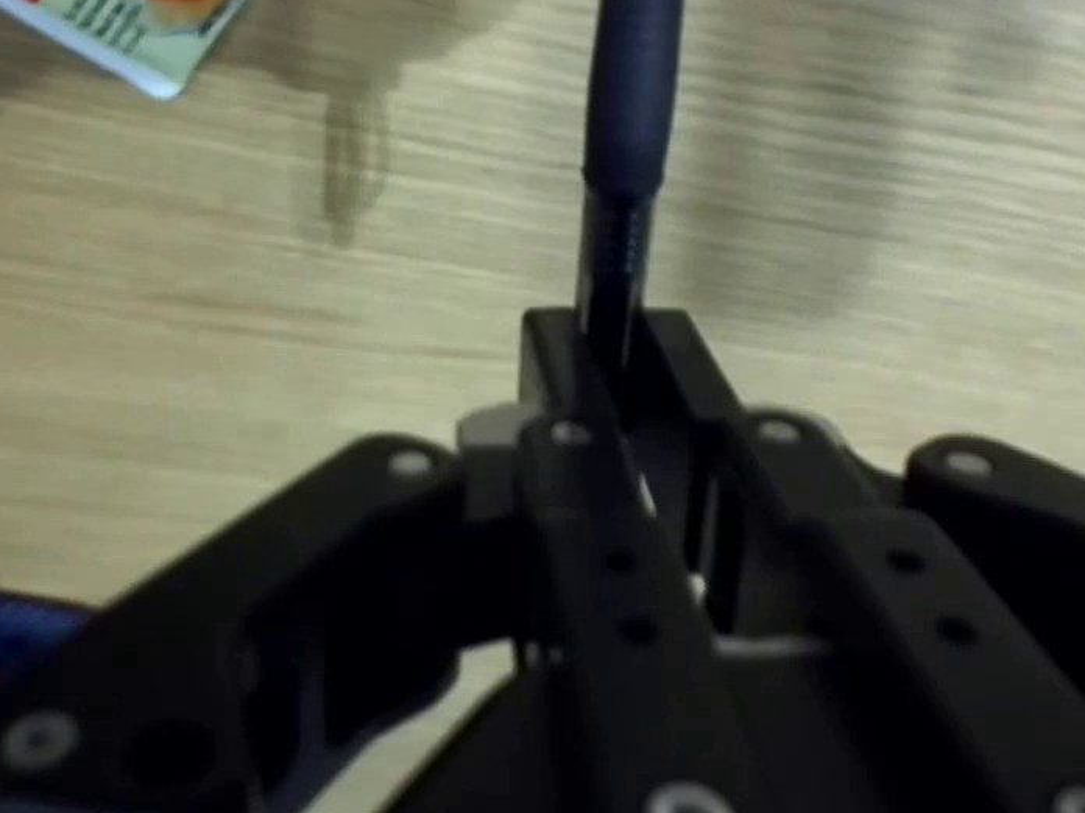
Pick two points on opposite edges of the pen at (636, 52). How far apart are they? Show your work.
Real size ≈ 1.1 cm
Opposite edges: (593, 48), (678, 57)
Size in the image = √((678 - 593)² + (57 - 48)²) = 85 px
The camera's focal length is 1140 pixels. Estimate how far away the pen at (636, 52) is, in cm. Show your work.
Distance from the camera = focal length · real size / size in the image = 1140 · 1.1 / 85 = 14.8 cm
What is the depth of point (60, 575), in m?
0.384
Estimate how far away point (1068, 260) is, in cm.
33.4
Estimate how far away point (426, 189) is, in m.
0.297
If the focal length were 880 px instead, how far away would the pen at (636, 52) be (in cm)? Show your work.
Distance from the camera = focal length · real size / size in the image = 880 · 1.1 / 85 = 11.4 cm
